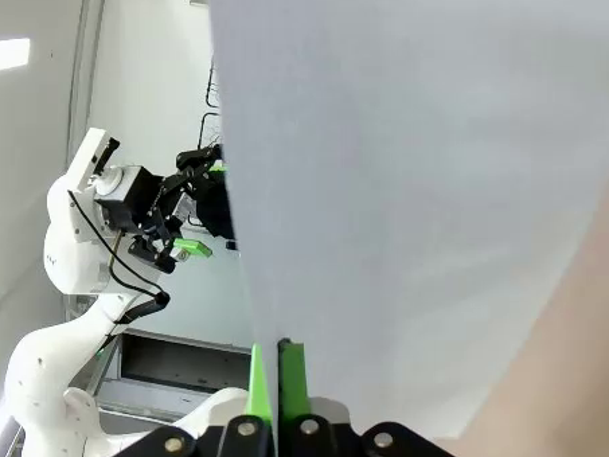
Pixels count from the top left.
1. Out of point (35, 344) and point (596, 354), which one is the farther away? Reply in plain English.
Point (35, 344) is the more distant one.
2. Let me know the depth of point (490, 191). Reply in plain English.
Roughly 6.1 inches from the viewpoint.
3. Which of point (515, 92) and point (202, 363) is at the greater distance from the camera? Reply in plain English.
Point (202, 363) is farther.
